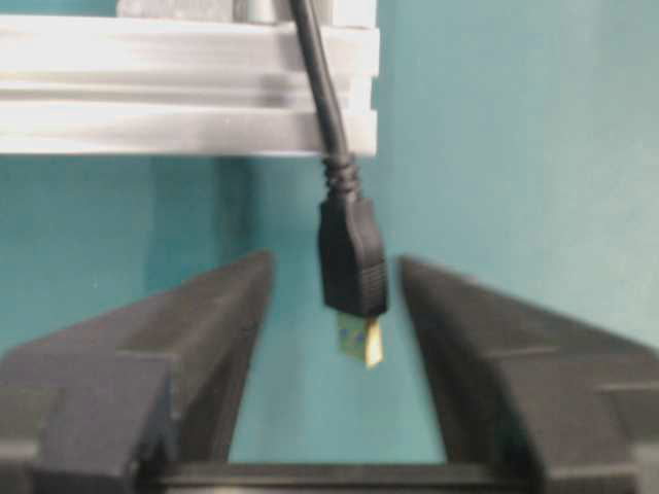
which farther the spot at x=469, y=69 vs the spot at x=185, y=94: spot at x=469, y=69
the spot at x=525, y=227 distance from the spot at x=469, y=69 (centimetres): 5.1
the spot at x=353, y=218–the spot at x=185, y=94 distance (centimetres): 5.6
less depth (the spot at x=525, y=227 vs the spot at x=189, y=374): spot at x=189, y=374
depth of the spot at x=206, y=90 (centimetres): 15.9
the spot at x=233, y=209 or the spot at x=353, y=218 in front: spot at x=353, y=218
